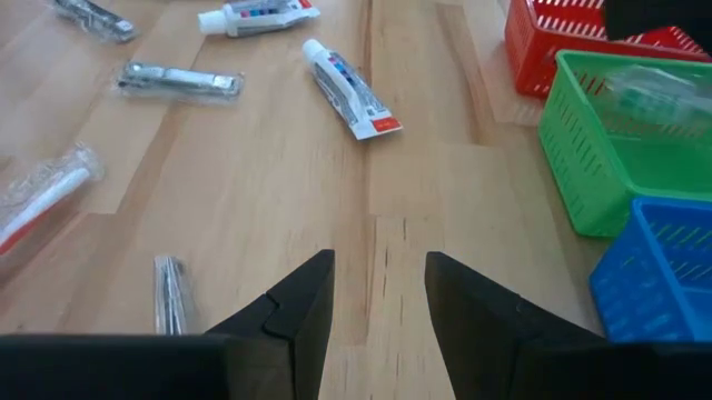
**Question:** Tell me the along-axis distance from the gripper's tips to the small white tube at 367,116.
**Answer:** 14.7 cm

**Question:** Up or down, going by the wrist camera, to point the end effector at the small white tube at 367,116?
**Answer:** up

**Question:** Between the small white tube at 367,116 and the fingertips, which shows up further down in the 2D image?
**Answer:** the fingertips

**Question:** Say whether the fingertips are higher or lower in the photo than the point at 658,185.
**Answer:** lower

